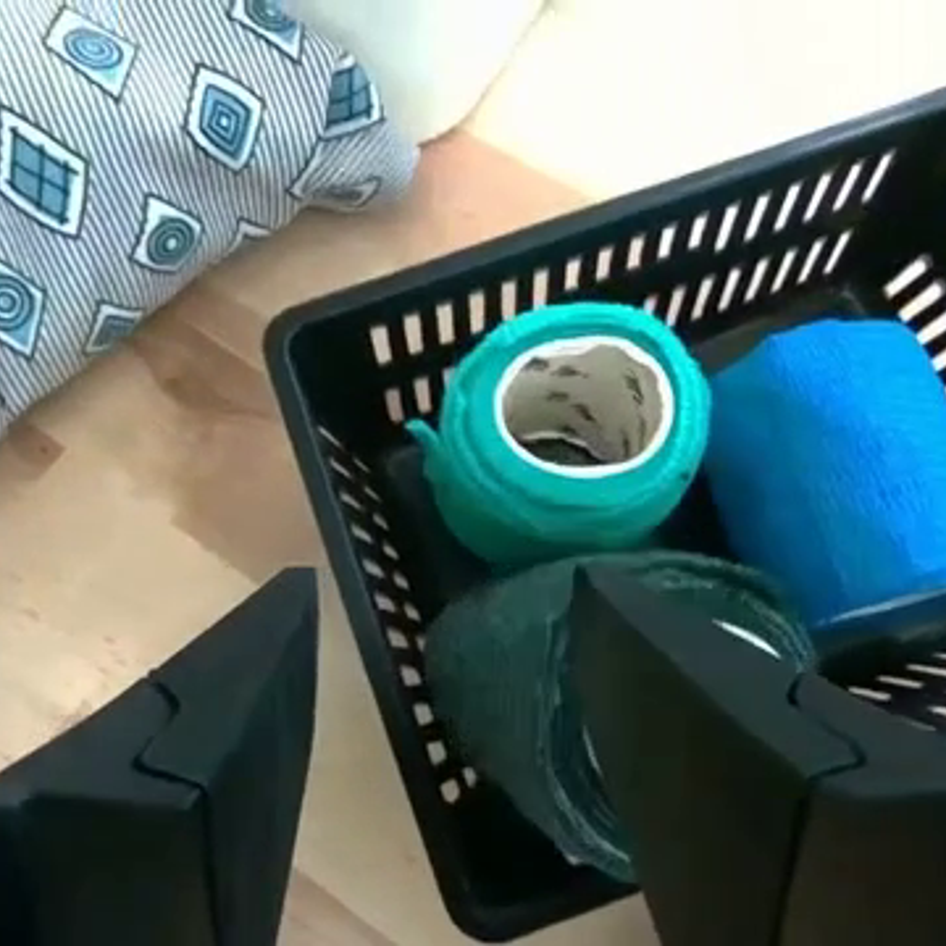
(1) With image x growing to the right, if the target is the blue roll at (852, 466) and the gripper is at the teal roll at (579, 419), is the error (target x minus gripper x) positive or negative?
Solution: positive
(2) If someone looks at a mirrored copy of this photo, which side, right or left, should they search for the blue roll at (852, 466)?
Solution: left
